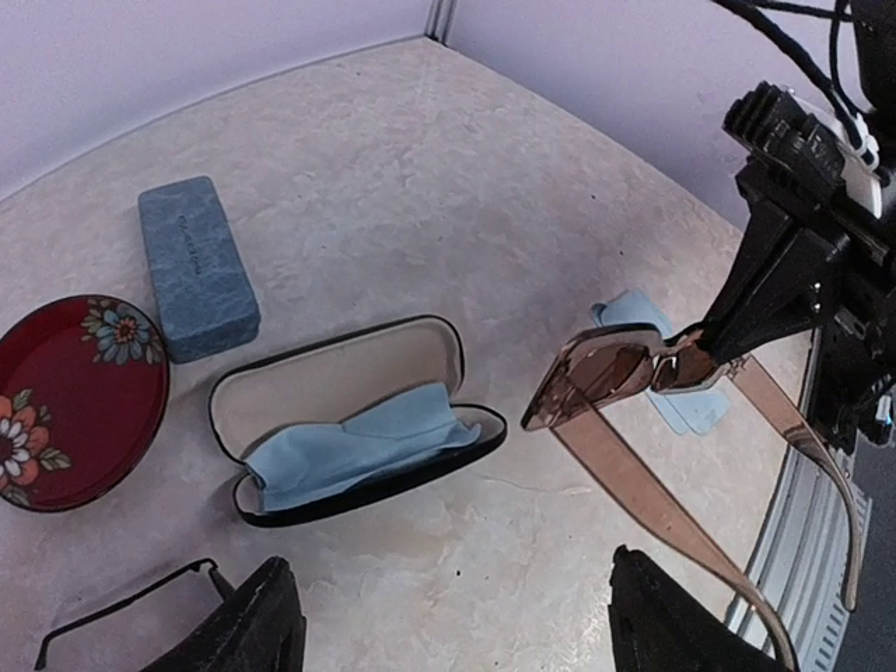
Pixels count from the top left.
For the next grasp on the case at (325, 381), shift left or shift right?
A: right
B: left
B: left
Would the pale blue cloth at (310, 462) remain out ahead of the end effector after it moves 9 centimetres forward?
A: No
B: Yes
B: Yes
How much reach is still needed along the approach axis to get level with the case at (325, 381)?
A: 28.9 centimetres
B: 18.6 centimetres
B: 18.6 centimetres
The pale blue cloth at (310, 462), left or right of the fingertips, and how much?
A: 8.0 centimetres left
B: 8.0 centimetres right
A: 8.0 centimetres left
